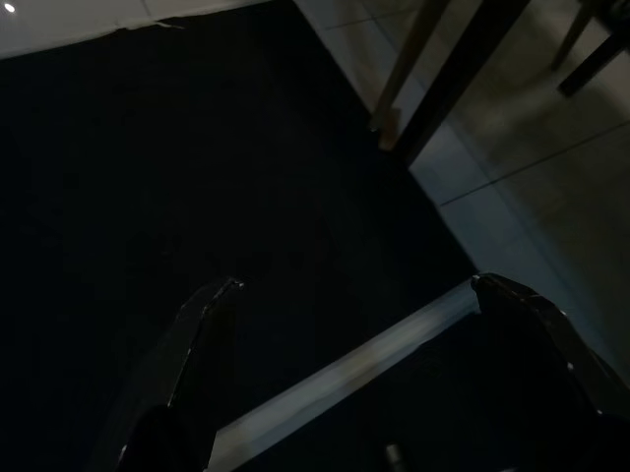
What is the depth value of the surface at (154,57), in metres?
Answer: 0.925 metres.
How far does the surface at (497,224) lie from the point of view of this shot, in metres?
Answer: 0.908 metres.
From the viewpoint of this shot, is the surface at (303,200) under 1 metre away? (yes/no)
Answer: Yes.
